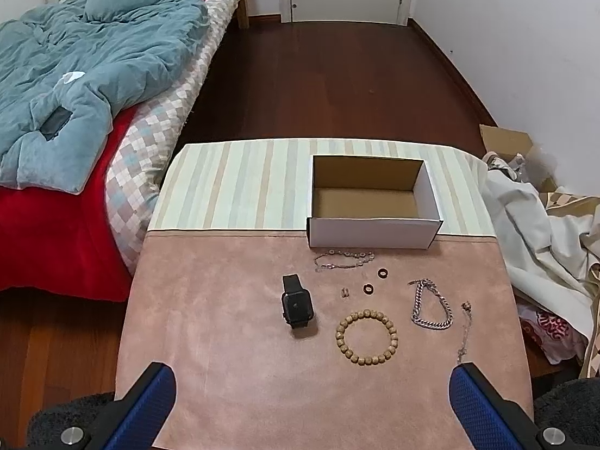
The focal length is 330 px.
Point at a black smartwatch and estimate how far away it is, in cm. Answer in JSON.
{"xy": [294, 299], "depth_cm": 39.1}
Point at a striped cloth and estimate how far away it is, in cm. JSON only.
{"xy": [227, 183], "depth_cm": 54.5}
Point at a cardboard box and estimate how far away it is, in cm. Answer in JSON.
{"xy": [367, 201], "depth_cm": 52.4}
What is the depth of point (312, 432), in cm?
35.8
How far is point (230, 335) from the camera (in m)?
0.418
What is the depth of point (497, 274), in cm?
46.0
